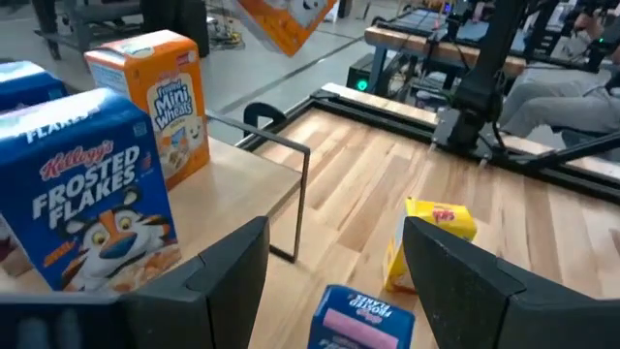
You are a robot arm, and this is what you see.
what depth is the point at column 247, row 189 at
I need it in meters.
0.305 m

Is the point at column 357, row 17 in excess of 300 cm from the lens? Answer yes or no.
yes

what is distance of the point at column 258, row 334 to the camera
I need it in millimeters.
342 mm

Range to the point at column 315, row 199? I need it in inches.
20.8 in

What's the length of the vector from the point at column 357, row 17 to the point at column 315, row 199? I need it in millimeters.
5901 mm

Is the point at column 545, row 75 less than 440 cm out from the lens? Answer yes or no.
yes

